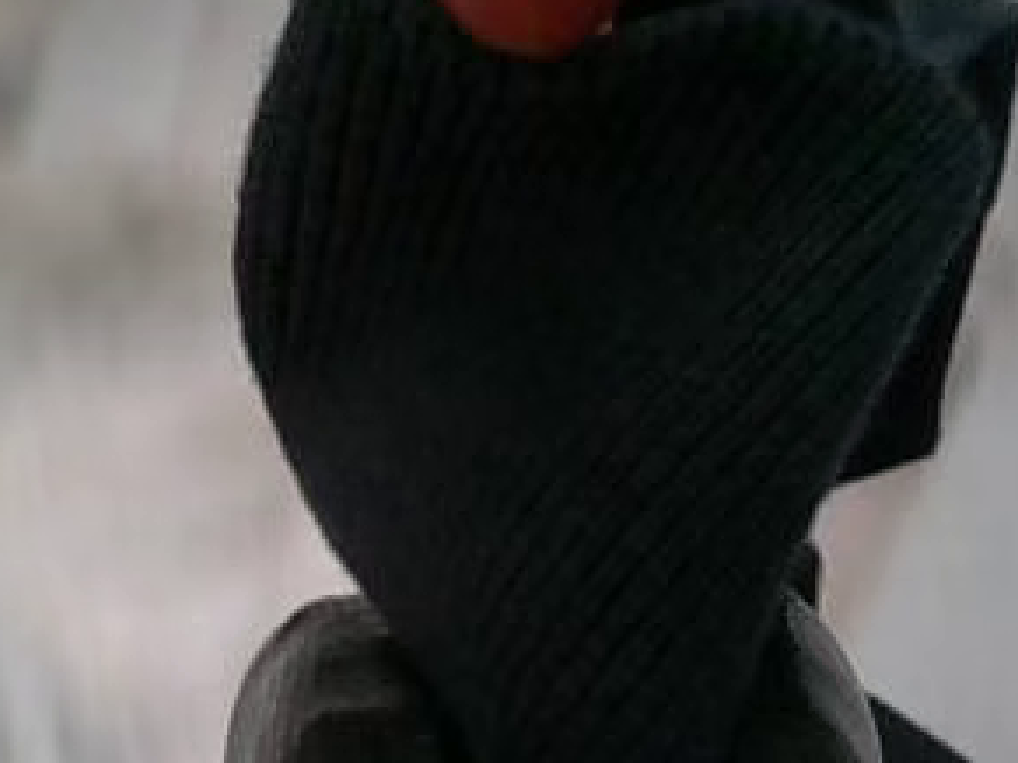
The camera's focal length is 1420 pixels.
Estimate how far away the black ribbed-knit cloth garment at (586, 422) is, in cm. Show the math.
Actual span ≈ 3.0 cm
Edge pixels: (239, 277), (811, 516)
Span in pixels = √((811 - 239)² + (516 - 277)²) = 620 px
Depth = focal length × actual span / span in pixels = 1420 × 3.0 / 620 = 6.9 cm
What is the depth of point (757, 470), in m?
0.064
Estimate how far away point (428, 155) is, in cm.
6.5
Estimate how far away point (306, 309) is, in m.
0.070
